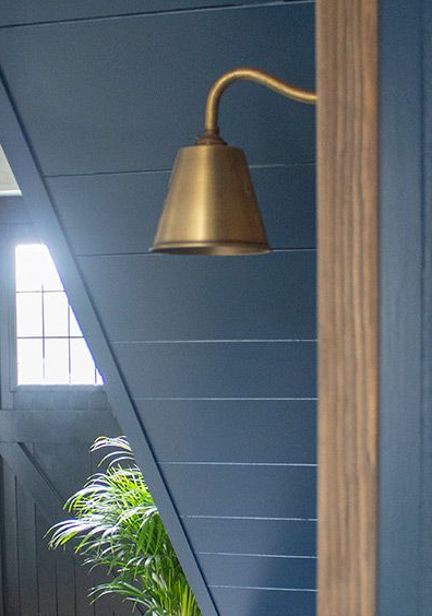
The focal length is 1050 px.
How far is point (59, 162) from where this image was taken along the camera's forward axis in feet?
5.30

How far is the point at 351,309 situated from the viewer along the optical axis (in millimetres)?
724

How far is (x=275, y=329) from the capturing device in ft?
5.85

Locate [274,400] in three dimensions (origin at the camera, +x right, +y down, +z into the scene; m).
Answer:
(0.11, 0.17, 1.92)

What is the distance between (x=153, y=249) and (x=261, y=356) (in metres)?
0.57

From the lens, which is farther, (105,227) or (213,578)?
(213,578)

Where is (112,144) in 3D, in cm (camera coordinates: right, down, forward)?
(-15, -24, 158)

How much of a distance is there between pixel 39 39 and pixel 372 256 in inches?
34.4

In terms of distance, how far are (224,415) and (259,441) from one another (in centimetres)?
10

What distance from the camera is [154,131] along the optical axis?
155 cm

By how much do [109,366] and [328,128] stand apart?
1.25m

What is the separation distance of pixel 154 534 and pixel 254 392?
1.66 m

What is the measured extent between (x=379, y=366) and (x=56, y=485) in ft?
12.8

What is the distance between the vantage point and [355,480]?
2.36 feet

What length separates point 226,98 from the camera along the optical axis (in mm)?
1480

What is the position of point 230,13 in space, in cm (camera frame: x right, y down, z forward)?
(2, -37, 139)

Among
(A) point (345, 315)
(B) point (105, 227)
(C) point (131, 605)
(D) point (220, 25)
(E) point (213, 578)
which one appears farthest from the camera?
(C) point (131, 605)

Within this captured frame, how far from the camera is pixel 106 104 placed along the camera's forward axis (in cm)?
152

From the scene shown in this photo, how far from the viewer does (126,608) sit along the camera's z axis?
4404mm

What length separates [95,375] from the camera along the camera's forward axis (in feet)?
14.5

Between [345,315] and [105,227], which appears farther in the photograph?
[105,227]

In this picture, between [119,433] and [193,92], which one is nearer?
[193,92]

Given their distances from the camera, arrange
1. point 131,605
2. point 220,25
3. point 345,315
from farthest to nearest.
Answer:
point 131,605 → point 220,25 → point 345,315
